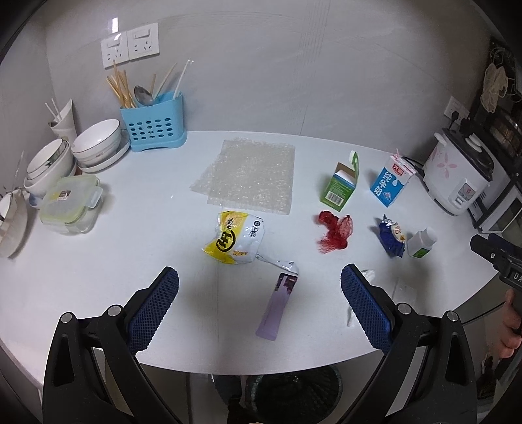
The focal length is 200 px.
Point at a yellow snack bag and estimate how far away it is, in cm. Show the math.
Position in the image: (236, 243)
Edges: (217, 231), (258, 246)
Span in pixels = sqrt((258 - 217)**2 + (246 - 231)**2) = 44 px
Actual span ~ 7.0 cm
Depth = focal length * actual span / span in pixels = 200 * 7.0 / 44 = 31.8 cm
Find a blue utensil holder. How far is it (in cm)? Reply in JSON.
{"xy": [156, 125], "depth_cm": 40.4}
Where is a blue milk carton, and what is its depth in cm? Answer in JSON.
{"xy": [395, 174], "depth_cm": 36.1}
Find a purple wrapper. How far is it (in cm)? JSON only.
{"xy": [267, 330], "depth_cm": 24.1}
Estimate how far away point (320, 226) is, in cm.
35.7
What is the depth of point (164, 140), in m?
0.44
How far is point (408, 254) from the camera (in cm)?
33.3
